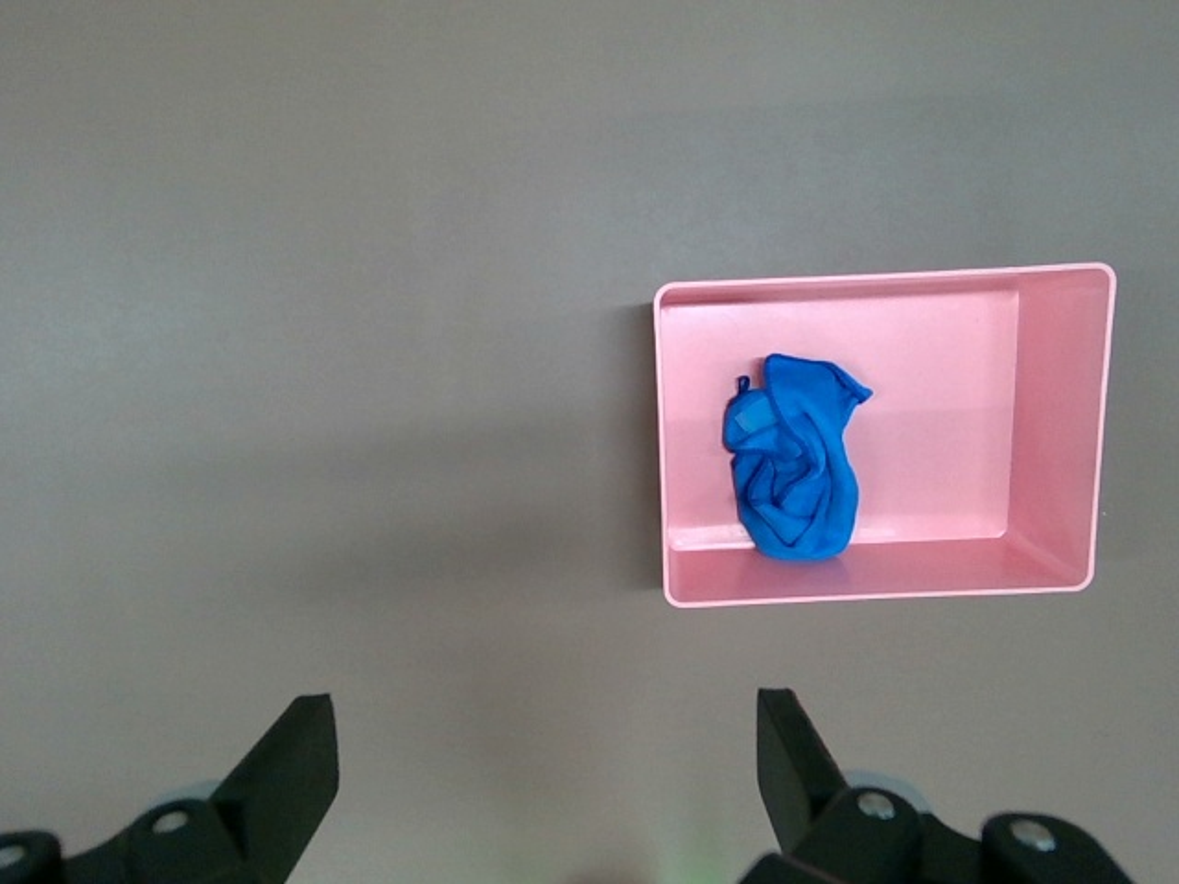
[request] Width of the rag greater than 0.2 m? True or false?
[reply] false
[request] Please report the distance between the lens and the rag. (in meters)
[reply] 0.589
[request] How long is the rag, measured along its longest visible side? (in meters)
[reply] 0.168
